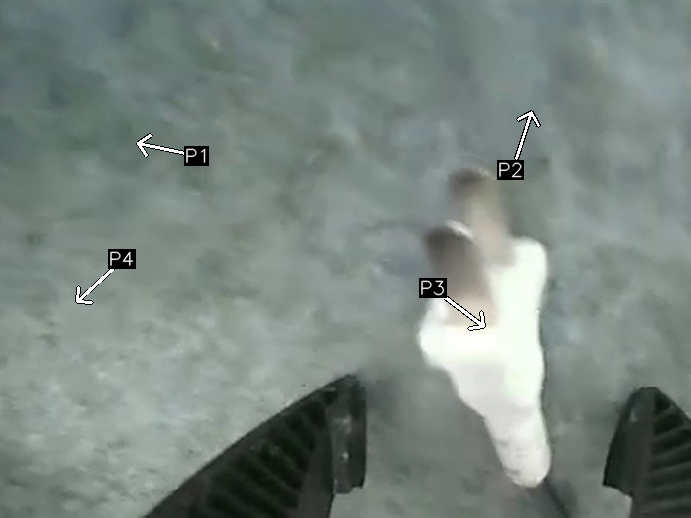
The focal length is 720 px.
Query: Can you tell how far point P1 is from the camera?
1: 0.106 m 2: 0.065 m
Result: 1
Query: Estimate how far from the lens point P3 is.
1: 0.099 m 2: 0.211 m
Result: 1
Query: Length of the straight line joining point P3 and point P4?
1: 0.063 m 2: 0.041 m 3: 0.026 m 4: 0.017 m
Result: 1
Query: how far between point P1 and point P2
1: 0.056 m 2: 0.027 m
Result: 1
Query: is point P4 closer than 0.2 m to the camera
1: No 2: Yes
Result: 2
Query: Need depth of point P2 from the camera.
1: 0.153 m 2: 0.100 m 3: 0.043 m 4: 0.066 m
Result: 2
